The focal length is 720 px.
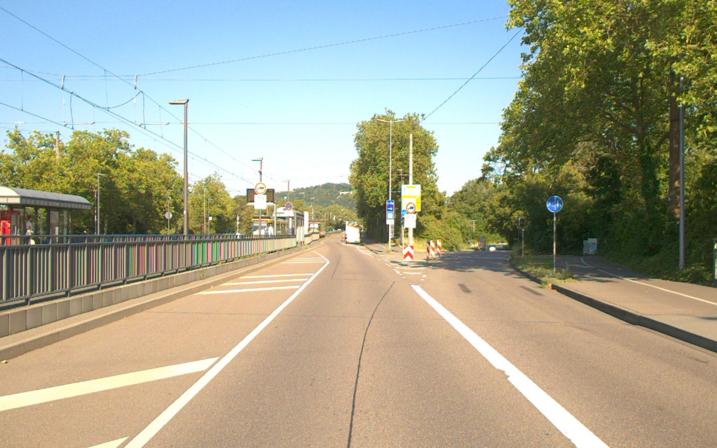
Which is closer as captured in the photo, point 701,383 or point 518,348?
point 701,383

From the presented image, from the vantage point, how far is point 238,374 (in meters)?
7.95

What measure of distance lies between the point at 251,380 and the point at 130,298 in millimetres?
7536

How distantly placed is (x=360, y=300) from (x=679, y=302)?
24.0ft

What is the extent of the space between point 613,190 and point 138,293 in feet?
121

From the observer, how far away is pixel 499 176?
72.2 m

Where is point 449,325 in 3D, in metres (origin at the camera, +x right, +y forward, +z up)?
(1.60, 12.67, -1.71)

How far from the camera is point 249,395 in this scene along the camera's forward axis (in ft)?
22.7

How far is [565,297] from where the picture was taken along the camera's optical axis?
781 inches

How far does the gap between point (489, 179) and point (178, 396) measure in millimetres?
66965

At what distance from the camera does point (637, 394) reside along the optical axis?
23.6 feet

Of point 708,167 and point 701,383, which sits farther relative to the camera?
point 708,167

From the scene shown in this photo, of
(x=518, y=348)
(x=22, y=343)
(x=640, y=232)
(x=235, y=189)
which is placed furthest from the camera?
(x=235, y=189)

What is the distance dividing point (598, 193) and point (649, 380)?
132ft

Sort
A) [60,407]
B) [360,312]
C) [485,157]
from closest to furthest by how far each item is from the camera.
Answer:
[60,407], [360,312], [485,157]

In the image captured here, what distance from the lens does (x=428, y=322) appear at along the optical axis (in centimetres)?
1308

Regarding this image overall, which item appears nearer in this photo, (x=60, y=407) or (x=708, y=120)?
(x=60, y=407)

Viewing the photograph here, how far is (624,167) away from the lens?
44.9 m

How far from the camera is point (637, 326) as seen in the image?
43.0 ft

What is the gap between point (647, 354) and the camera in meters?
9.77

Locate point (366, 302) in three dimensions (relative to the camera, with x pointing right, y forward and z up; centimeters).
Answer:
(18, 1688, -176)

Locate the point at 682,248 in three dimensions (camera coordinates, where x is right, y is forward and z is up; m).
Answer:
(10.88, 23.93, -0.78)

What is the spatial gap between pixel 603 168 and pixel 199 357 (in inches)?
1637
